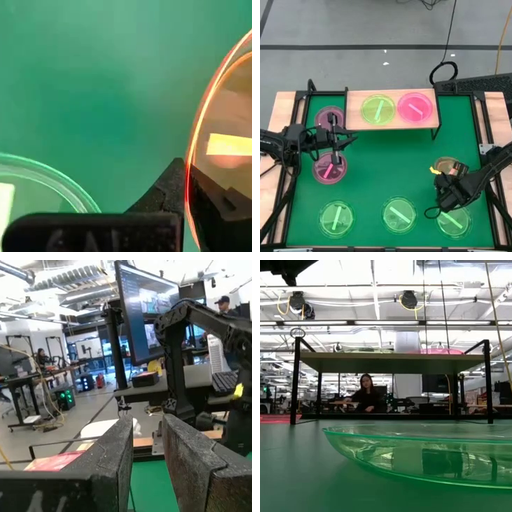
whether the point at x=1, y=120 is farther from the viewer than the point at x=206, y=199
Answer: yes
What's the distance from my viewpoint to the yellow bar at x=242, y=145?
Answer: 14.8 cm
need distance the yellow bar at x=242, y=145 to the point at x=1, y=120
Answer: 15.8 cm
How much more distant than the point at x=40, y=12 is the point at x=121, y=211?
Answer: 2.6 cm
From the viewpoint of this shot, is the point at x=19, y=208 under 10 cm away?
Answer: no
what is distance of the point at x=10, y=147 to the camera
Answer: 15.5 cm
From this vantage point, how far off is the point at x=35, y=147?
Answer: 15.7 cm
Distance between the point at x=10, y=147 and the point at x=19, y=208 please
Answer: 4.2 cm
